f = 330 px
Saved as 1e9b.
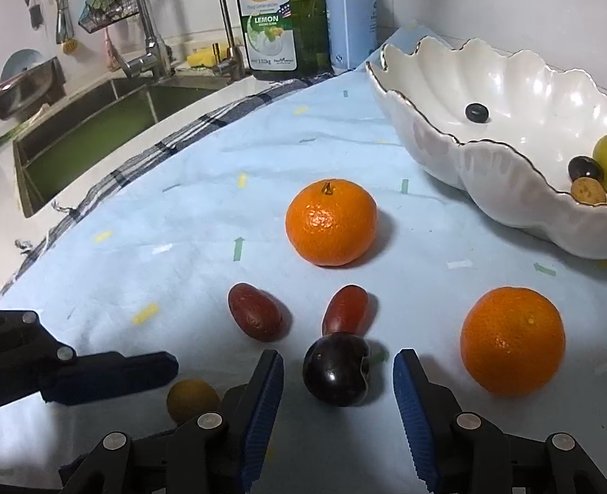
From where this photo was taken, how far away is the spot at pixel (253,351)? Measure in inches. 5.5 inches.
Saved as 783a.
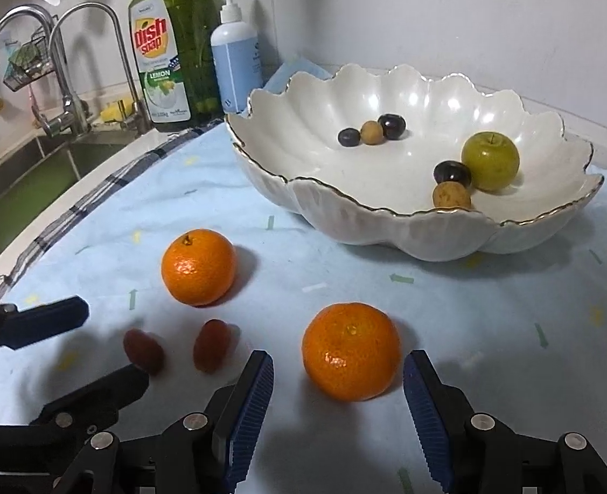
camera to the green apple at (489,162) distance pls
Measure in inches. 8.4 inches.
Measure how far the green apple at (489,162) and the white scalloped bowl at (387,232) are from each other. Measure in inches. 5.0 inches.
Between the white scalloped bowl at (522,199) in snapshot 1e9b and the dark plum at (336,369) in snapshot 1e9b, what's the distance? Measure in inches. 4.2 inches.
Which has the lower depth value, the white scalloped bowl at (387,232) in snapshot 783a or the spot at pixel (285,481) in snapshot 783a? The spot at pixel (285,481) in snapshot 783a.
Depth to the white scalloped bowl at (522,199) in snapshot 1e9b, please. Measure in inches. 4.8 inches.
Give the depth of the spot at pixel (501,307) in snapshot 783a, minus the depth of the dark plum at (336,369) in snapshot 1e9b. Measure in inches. 2.0 inches.
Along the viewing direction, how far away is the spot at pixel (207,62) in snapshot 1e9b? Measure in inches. 21.1 inches.
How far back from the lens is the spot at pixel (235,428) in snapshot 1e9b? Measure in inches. 2.9 inches.
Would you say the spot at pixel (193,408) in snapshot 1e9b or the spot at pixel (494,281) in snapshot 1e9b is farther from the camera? The spot at pixel (494,281) in snapshot 1e9b.
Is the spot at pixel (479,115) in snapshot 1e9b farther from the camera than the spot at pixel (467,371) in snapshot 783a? Yes.
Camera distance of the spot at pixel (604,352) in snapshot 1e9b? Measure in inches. 4.1 inches.
